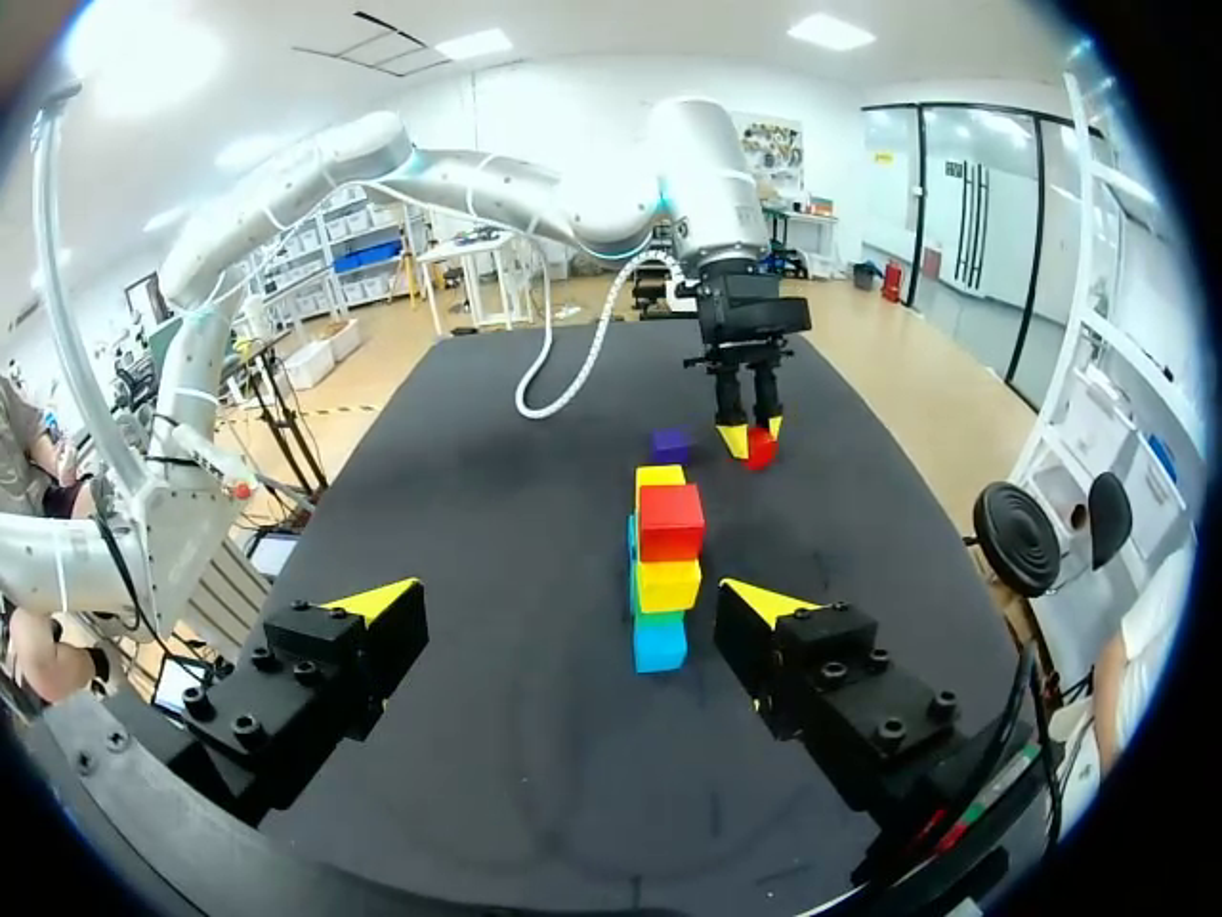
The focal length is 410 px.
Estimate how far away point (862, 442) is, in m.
0.396
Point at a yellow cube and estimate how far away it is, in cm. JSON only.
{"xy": [669, 587], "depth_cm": 19.7}
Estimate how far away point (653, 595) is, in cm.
20.1
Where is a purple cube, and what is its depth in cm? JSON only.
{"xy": [673, 444], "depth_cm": 37.8}
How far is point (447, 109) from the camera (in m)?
2.950
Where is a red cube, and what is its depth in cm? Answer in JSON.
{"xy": [673, 516], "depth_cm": 19.1}
